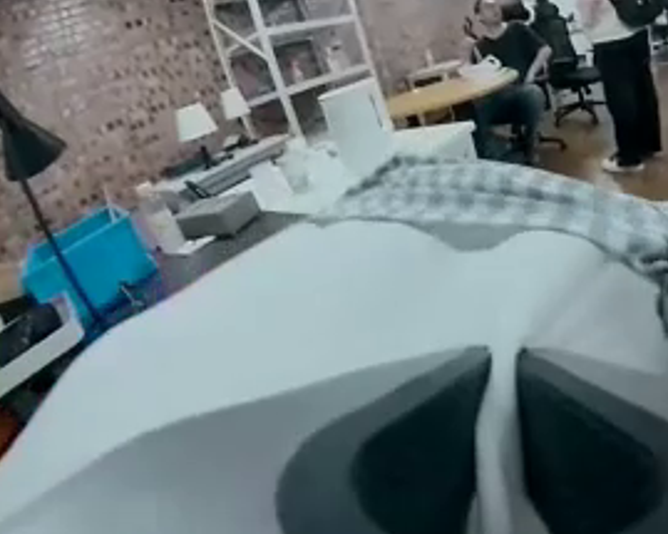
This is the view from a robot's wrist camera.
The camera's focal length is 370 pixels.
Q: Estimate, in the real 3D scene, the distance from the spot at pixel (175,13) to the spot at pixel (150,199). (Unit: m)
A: 2.344 metres
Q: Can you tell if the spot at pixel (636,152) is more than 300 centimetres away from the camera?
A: no
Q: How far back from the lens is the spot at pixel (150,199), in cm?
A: 100.2 centimetres
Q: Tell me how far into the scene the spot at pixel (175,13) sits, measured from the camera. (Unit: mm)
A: 2508 millimetres
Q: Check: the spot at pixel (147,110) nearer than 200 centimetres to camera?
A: no
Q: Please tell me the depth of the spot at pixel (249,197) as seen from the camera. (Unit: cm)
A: 102.9 centimetres
